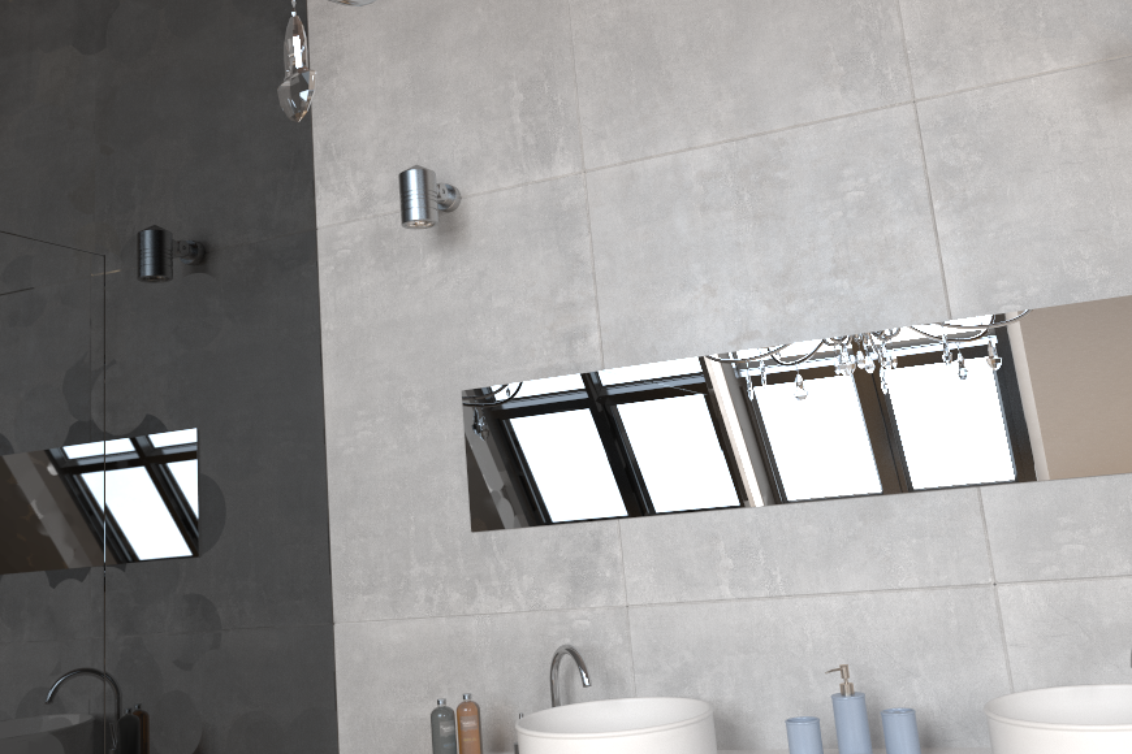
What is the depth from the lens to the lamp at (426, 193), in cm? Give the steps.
Edges: (418, 165), (418, 228)
True size across the line of sight ≈ 17.3 cm
Apparent size = 228 - 165 = 63 px
Focal length ≈ 1150 px
Depth = focal length · true size / apparent size = 1150 · 17.3 / 63 = 315.8 cm
